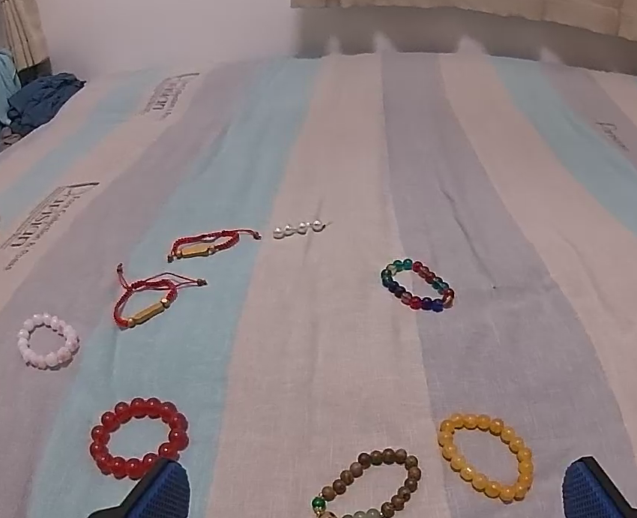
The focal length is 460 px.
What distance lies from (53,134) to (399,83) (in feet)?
2.833

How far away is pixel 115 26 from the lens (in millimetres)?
1210

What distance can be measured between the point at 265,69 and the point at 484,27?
641 millimetres

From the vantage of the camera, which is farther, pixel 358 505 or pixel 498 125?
pixel 498 125

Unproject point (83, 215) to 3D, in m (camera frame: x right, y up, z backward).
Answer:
(-0.340, 0.074, -0.606)

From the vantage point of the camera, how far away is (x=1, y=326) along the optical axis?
40.8 cm

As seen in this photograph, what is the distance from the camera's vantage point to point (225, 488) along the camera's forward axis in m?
0.262

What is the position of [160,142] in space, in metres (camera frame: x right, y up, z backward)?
(-0.309, 0.233, -0.845)

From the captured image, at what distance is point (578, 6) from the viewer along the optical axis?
0.999 metres

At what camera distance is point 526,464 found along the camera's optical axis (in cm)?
25.4

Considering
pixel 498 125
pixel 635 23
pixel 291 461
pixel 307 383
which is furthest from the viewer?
pixel 635 23

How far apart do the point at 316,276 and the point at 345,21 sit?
105.8 cm

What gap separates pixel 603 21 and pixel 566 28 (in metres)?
0.146

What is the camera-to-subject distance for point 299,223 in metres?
0.520

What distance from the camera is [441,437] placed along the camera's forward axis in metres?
0.278

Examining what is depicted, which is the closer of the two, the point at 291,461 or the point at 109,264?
the point at 291,461

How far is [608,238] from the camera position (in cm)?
46.7

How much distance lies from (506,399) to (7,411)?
410 mm

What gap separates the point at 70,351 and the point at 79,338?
0.073 feet

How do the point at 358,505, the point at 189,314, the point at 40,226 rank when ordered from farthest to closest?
the point at 40,226 > the point at 189,314 > the point at 358,505

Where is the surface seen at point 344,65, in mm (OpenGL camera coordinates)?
(53, 507, -1129)

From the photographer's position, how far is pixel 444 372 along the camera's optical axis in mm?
325

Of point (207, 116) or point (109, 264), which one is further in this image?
point (207, 116)
